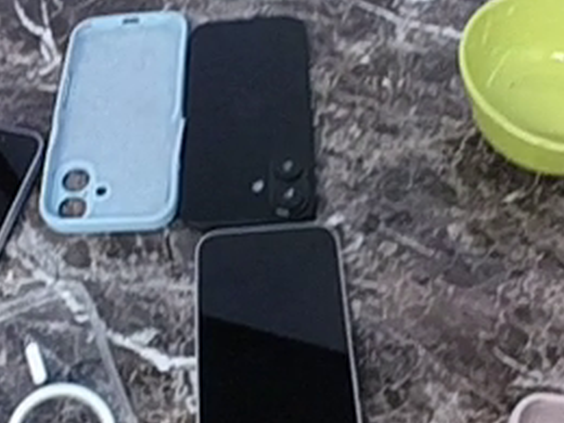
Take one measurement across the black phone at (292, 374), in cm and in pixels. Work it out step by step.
Actual span: about 7.0 cm
Opposite edges: (198, 378), (354, 373)
Span in pixels = sqrt((354 - 198)^2 + (378 - 373)^2) = 156 px
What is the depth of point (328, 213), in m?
0.38
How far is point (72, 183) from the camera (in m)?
0.39
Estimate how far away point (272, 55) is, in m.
0.44
